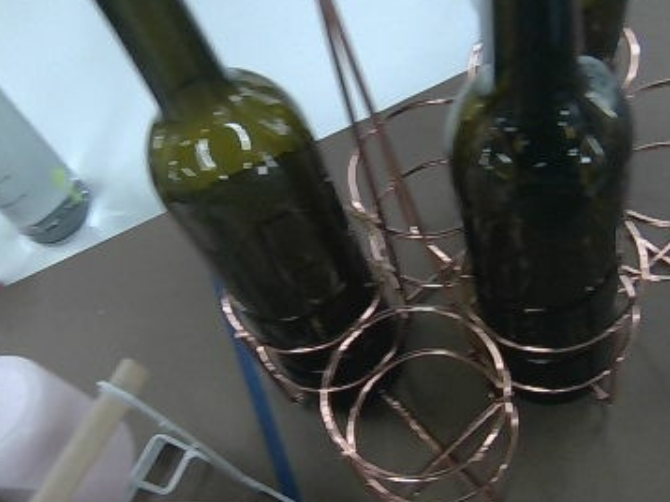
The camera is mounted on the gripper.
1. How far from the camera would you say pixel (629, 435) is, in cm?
It's about 47.7 centimetres away.
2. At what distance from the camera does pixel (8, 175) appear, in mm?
Estimated at 692 millimetres.
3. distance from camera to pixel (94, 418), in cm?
About 36.0 centimetres.
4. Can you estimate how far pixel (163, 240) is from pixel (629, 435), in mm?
My estimate is 334 millimetres.
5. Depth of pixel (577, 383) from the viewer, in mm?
Its depth is about 464 millimetres.
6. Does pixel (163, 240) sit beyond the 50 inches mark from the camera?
no
